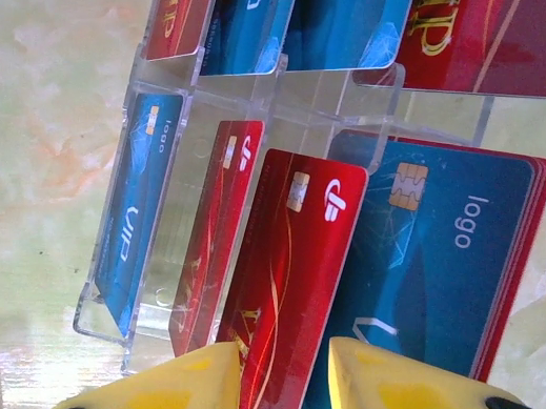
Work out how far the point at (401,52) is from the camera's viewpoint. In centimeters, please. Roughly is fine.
The depth is 11 centimeters.
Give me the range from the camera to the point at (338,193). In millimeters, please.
About 103 millimeters from the camera.
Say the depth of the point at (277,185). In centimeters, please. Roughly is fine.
13 centimeters.
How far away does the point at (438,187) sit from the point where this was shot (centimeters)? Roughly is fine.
I'd estimate 9 centimeters.
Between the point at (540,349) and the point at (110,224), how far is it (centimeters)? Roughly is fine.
Somewhere around 22 centimeters.
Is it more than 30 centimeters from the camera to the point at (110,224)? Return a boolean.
false
